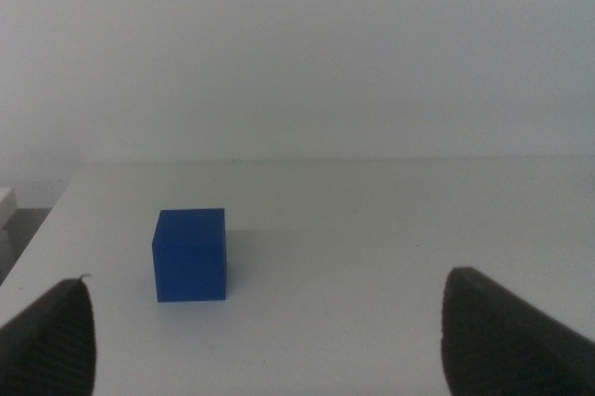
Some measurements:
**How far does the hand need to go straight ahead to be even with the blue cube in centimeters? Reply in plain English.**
The axial distance from the jaws to the blue cube is 25.6 cm.

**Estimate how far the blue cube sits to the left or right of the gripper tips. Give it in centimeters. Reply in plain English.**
The lateral shift required before the jaws line up with the blue cube is 4.6 cm to the left.

